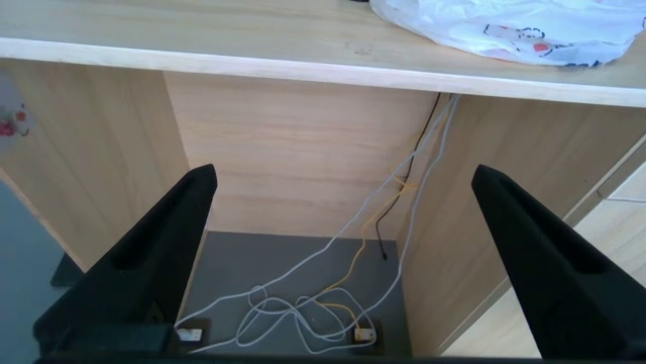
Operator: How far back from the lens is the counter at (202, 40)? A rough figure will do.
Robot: 30 cm
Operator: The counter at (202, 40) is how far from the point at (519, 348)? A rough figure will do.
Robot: 94 cm
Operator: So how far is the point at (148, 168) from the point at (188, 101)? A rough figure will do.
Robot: 21 cm
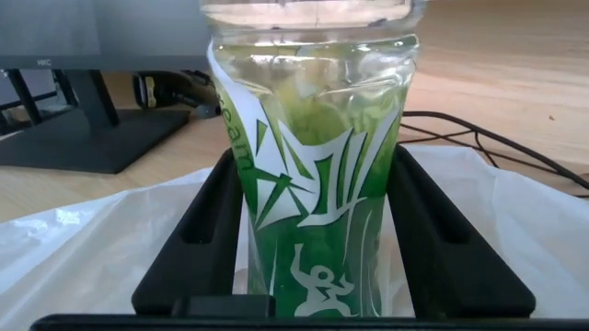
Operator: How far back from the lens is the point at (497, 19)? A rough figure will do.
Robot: 28 cm
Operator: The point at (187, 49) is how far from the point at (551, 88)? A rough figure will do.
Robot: 36 cm
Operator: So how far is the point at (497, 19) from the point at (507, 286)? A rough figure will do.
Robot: 31 cm
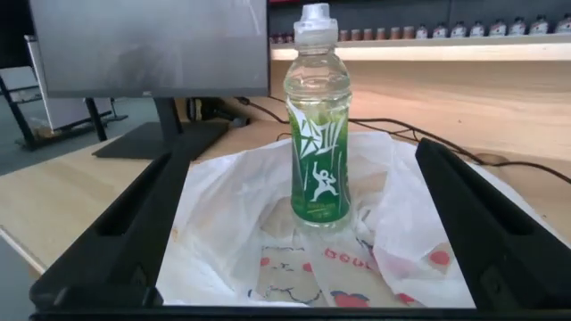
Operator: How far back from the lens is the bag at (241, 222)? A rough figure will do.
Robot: 32 cm
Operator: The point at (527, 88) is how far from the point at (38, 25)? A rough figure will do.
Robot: 93 cm
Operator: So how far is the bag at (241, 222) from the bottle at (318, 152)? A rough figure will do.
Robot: 12 cm
